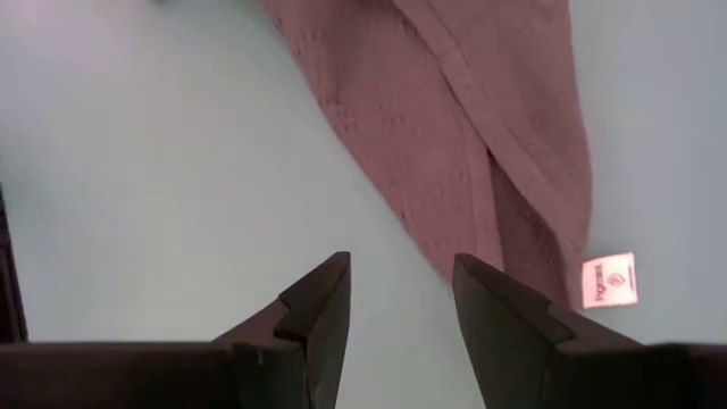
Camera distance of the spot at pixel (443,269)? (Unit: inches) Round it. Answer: ~8 in
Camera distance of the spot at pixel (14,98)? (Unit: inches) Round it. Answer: ~14 in
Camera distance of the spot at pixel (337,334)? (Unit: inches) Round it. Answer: ~3 in
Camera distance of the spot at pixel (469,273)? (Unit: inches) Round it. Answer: ~4 in
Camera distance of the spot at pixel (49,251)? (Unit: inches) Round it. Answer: ~12 in
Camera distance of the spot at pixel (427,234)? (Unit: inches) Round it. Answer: ~8 in
